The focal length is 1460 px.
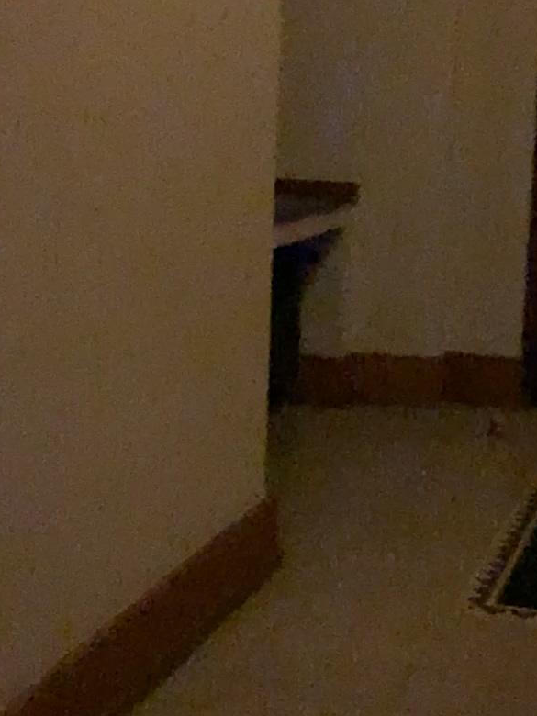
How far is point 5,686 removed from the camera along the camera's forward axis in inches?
113

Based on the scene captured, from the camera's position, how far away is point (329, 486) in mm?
4908

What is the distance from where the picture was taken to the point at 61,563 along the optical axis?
296 cm

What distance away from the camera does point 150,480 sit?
11.1 ft

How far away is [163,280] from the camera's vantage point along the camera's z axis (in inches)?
132

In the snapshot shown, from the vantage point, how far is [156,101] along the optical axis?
321 centimetres
